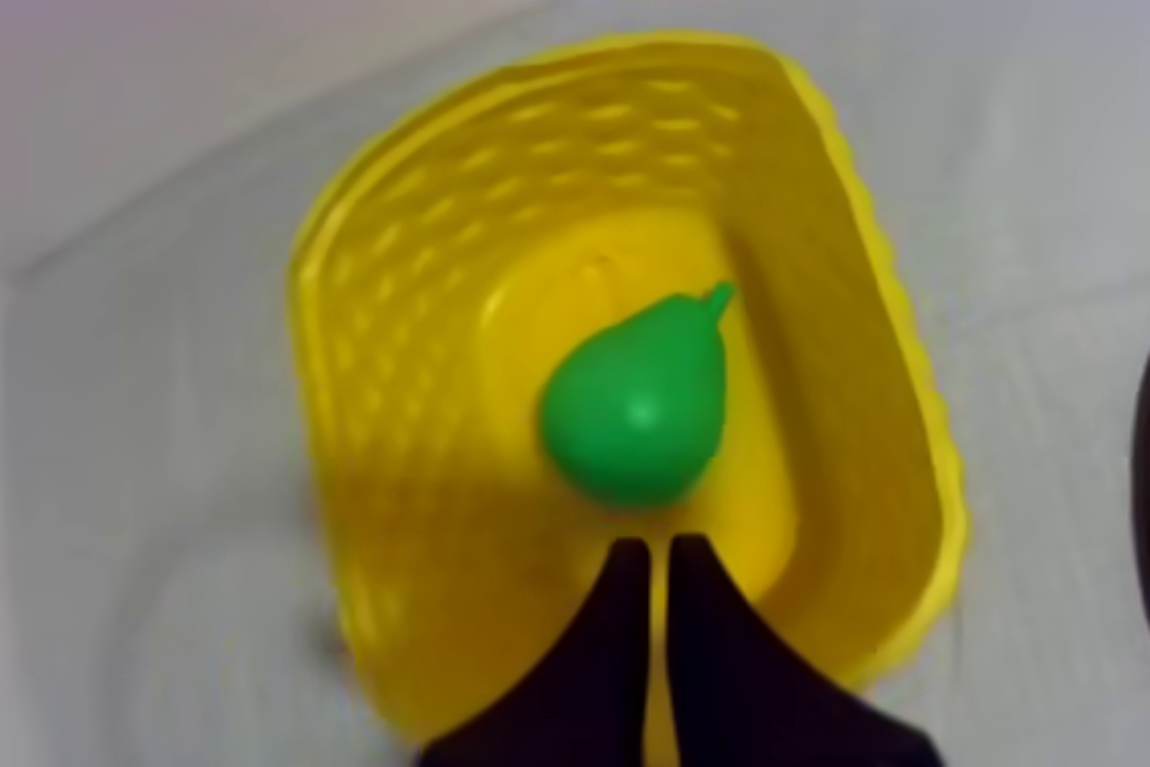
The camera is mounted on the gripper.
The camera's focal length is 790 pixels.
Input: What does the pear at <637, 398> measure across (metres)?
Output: 0.069 metres
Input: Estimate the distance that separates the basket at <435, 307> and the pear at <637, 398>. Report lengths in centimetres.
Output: 10.8 centimetres
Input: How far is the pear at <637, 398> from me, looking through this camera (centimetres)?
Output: 28.6 centimetres
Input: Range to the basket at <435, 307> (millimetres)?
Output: 334 millimetres
